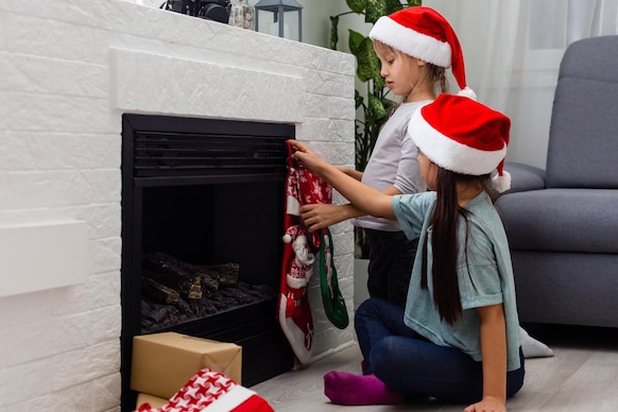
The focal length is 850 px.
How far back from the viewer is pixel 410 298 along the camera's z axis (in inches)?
82.2

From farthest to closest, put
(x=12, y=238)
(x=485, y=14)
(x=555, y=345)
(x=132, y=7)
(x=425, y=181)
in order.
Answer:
1. (x=485, y=14)
2. (x=555, y=345)
3. (x=425, y=181)
4. (x=132, y=7)
5. (x=12, y=238)

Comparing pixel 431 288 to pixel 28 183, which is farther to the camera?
pixel 431 288

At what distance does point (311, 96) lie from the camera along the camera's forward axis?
8.16 feet

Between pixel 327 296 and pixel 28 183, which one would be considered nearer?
pixel 28 183

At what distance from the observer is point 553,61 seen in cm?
357

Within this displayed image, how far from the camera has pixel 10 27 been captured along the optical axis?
156cm

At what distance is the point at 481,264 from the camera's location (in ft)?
6.39

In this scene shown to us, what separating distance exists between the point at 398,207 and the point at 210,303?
1.87 ft

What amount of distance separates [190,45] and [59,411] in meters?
0.87

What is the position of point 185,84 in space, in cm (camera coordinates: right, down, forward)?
(-28, -28, 196)

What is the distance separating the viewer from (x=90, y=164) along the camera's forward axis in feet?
5.73

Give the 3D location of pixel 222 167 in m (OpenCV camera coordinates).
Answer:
(-0.22, -0.10, 2.16)

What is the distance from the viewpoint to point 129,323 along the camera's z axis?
1.88 meters

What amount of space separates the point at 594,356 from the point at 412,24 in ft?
3.76

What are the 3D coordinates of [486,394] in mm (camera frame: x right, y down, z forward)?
(405, 429, 1942)

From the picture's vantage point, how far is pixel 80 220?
1730 millimetres

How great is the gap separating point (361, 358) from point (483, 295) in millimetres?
754

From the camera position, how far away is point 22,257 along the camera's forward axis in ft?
5.16

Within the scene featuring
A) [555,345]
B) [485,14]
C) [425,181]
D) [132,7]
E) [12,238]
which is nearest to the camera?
[12,238]

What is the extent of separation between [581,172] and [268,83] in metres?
1.41

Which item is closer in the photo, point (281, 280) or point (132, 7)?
point (132, 7)

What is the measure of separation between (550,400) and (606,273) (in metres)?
0.64
